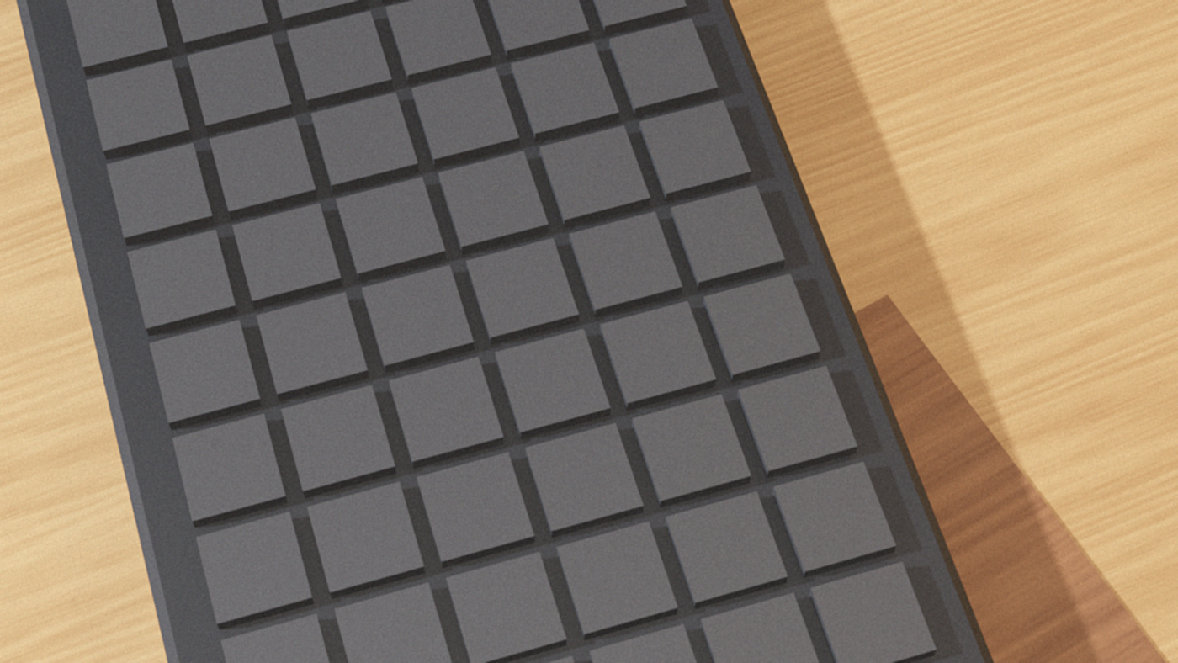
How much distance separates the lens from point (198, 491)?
0.40m

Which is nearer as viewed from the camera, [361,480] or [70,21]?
[361,480]

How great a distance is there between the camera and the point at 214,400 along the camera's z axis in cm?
40.9

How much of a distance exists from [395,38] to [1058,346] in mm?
135

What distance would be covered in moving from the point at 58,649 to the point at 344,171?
0.321 feet

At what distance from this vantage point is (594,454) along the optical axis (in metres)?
0.40

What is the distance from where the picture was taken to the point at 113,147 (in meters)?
0.43

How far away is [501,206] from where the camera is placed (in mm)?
427

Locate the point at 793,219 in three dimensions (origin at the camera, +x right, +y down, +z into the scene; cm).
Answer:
(3.7, -2.0, 42.9)

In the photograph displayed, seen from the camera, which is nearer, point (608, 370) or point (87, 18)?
point (608, 370)

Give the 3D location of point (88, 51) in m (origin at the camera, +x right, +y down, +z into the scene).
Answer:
(-0.093, -0.052, 0.442)

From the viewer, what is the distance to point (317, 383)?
0.41 meters

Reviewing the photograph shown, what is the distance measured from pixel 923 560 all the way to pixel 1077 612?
0.03m

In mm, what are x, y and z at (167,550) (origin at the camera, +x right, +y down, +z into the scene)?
(-71, 37, 399)

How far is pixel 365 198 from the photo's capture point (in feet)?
1.40

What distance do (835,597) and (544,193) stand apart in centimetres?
9.3

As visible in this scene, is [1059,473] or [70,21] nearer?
[1059,473]

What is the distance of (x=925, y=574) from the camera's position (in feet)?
1.30

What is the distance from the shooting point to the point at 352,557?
1.297ft

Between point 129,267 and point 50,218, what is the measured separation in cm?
3.0

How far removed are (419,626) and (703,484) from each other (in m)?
0.05
